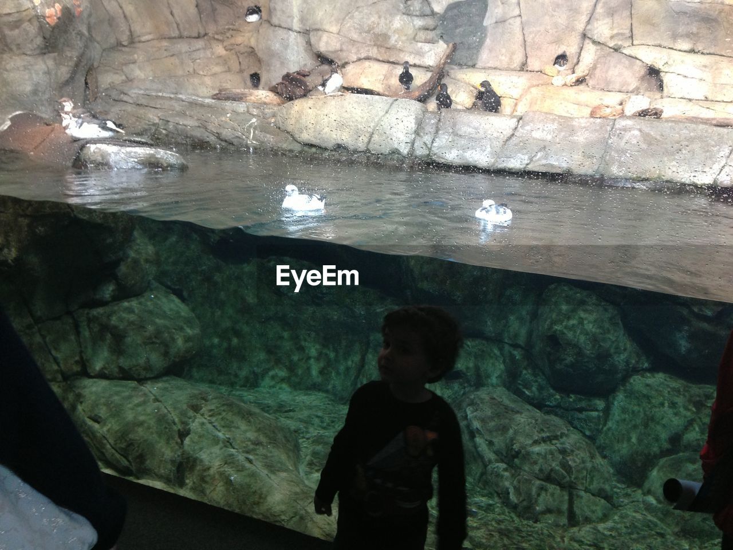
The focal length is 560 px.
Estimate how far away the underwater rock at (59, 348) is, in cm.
320.3
